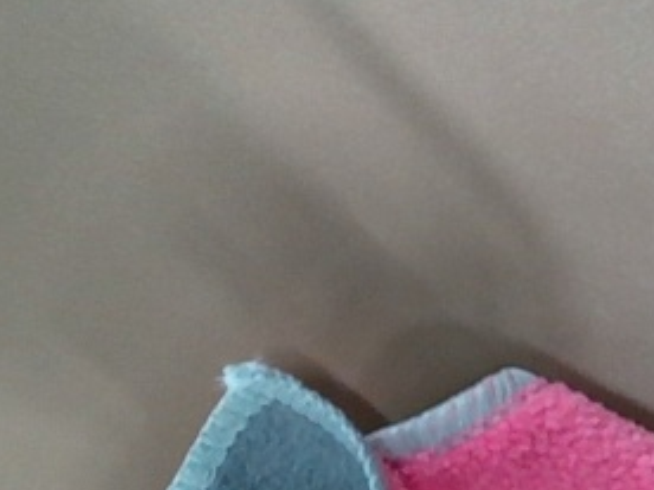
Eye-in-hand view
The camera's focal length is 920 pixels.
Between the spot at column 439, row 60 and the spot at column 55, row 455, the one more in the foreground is the spot at column 439, row 60.
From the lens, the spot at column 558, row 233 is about 15 cm away.
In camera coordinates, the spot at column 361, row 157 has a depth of 16 cm.
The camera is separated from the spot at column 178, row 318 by 17 cm.
